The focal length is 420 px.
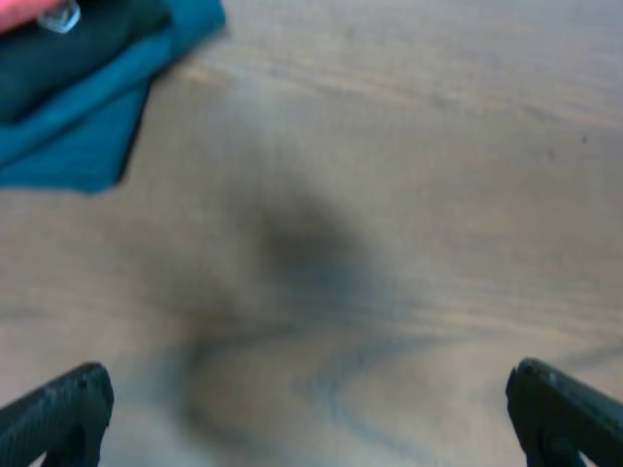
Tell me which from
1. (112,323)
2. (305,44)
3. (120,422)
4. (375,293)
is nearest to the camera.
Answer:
(120,422)

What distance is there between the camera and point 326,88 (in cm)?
32.7

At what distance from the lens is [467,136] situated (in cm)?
32.3

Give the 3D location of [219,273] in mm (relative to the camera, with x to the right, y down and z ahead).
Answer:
(-55, 24, 255)

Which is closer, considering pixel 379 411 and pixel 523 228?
pixel 379 411

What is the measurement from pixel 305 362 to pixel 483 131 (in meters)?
0.224

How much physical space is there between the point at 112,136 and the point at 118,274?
0.089 m

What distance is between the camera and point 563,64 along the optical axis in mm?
372

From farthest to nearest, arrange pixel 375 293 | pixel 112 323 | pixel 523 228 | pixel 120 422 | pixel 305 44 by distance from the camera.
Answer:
pixel 305 44, pixel 523 228, pixel 375 293, pixel 112 323, pixel 120 422

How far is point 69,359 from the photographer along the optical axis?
0.225 m

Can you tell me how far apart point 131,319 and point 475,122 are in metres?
0.283

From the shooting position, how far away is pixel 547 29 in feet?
1.279

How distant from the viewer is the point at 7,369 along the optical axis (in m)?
0.219

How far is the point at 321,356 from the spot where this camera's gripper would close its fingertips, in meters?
0.151

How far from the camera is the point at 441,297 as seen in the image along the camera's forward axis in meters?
0.264

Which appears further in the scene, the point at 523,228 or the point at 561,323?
the point at 523,228

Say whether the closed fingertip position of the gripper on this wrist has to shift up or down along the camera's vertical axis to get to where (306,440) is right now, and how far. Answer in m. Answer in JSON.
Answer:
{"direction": "down", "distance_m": 0.075}

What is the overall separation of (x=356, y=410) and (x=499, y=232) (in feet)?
0.509

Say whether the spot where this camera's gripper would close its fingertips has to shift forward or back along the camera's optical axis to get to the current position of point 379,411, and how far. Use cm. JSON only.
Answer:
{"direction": "forward", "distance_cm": 13.6}

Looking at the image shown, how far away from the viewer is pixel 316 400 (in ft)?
0.756

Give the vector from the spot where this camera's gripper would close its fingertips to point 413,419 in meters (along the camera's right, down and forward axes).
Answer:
(0.057, 0.069, 0.137)

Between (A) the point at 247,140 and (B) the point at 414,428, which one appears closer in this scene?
(B) the point at 414,428

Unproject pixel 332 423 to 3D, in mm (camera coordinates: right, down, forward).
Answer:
(12, 103, 226)

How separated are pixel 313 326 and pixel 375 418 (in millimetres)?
61

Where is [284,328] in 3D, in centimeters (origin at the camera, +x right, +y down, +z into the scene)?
(-1.5, 5.5, 24.5)

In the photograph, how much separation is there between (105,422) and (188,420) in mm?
137

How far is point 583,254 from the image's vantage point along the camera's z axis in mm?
290
